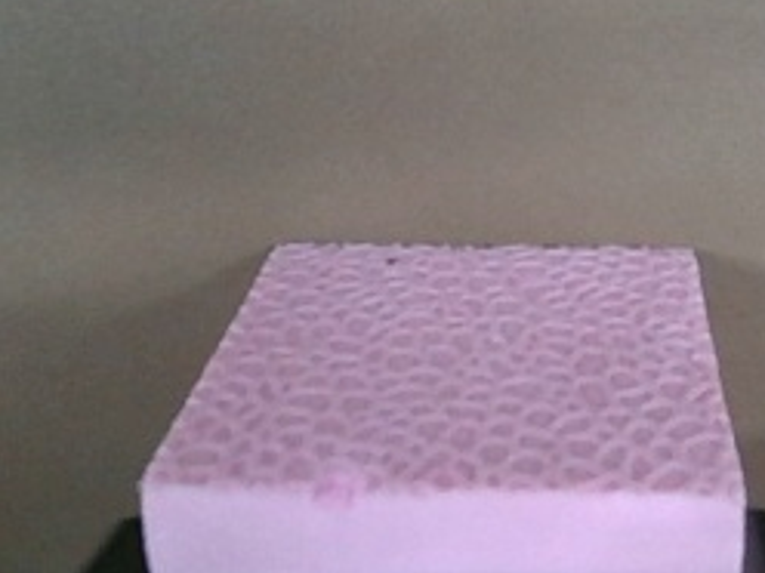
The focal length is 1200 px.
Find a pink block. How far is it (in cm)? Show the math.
Position in the image: (445, 485)
Endpoints: (149, 546), (741, 546)
Span in the image = 741 - 149 = 592 px
Real span ≈ 5.7 cm
Depth = focal length · real span / span in the image = 1200 · 5.7 / 592 = 11.6 cm
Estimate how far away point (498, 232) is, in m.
0.168
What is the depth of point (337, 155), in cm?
16.5
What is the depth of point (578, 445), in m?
0.119
